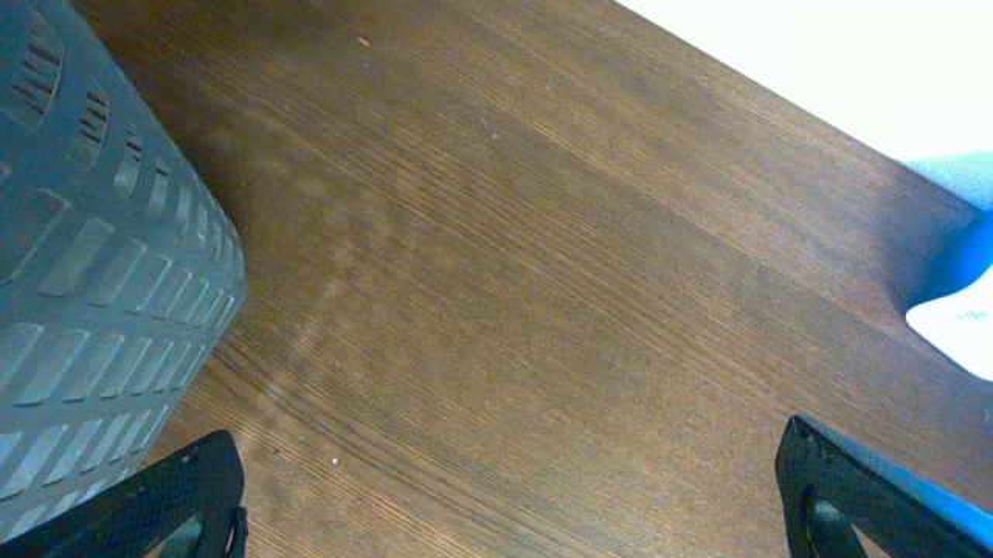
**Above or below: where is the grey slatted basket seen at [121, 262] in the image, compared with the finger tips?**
In the image, the grey slatted basket seen at [121, 262] is above the finger tips.

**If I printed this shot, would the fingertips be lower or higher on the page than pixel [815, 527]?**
In the shot, the fingertips appear higher than pixel [815, 527].

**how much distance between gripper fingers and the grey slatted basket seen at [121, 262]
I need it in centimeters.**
Around 16.4 cm to the grey slatted basket seen at [121, 262].

